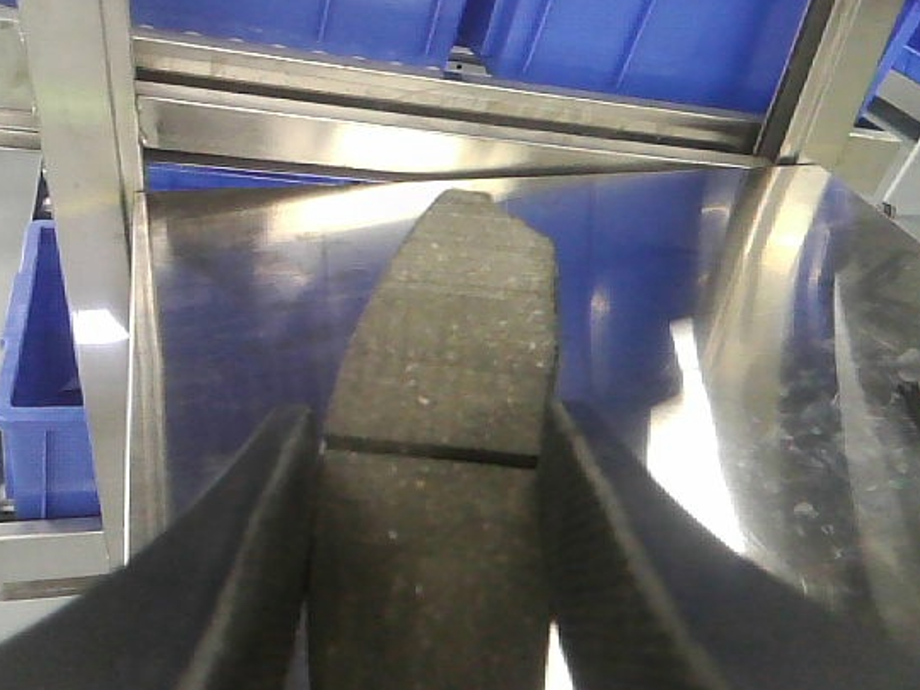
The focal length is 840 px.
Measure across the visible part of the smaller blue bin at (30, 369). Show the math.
True size ≈ 26.8 cm
Endpoints: (15, 278), (56, 517)
Apparent size = √((56 − 15)² + (517 − 278)²) = 242 px
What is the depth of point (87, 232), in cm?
62.3
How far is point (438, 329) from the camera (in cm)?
13.1
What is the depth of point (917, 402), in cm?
50.5
